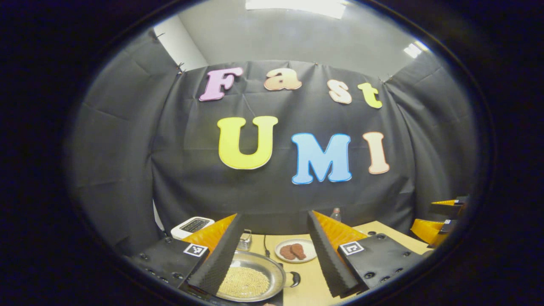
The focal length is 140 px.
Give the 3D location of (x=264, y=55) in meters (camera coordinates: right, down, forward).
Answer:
(-0.136, -2.109, 1.862)

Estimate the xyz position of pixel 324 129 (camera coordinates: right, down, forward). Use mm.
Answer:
(330, -180, 779)

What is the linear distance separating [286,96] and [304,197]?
72.9 centimetres

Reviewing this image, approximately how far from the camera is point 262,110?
80.4 cm

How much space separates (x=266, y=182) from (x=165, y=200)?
28.60 inches

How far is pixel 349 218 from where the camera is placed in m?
0.672

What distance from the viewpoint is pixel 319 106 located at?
815 millimetres

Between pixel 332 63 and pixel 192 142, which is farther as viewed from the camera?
pixel 332 63

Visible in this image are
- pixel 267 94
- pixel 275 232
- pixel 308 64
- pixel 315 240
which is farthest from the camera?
pixel 308 64

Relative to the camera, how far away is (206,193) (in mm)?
703

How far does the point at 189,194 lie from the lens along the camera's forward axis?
69.5cm

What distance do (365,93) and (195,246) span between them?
1.363m

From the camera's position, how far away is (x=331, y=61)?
5.914 feet

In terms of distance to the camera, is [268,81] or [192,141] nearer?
[192,141]

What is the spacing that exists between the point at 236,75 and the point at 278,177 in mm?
919

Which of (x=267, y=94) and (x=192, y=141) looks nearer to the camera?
(x=192, y=141)

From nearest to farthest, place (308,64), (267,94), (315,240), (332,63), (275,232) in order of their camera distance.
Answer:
(315,240) < (275,232) < (267,94) < (308,64) < (332,63)

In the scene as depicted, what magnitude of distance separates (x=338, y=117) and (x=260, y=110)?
0.522m

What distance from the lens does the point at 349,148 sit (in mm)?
753

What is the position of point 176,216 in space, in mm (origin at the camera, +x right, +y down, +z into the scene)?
(-654, 475, 670)

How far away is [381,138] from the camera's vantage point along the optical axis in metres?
0.754

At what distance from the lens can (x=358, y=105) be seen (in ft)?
2.703

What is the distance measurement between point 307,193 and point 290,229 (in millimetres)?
274
